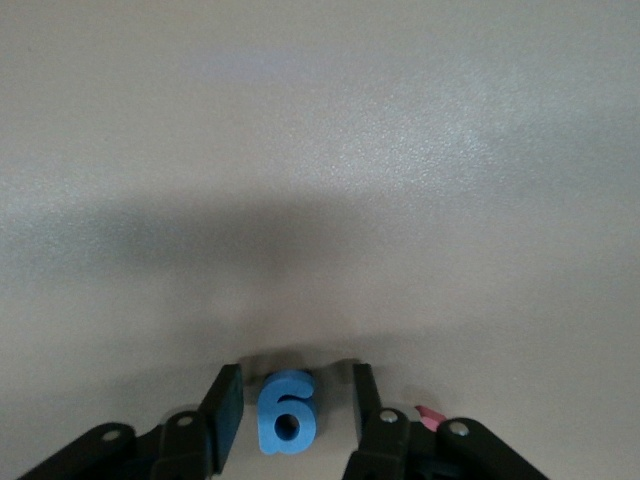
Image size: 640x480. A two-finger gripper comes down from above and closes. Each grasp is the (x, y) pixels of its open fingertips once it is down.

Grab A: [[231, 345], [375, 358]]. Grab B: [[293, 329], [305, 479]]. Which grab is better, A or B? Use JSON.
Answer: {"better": "B", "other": "misses"}

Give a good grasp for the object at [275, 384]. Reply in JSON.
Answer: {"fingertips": [[233, 407], [344, 406]]}

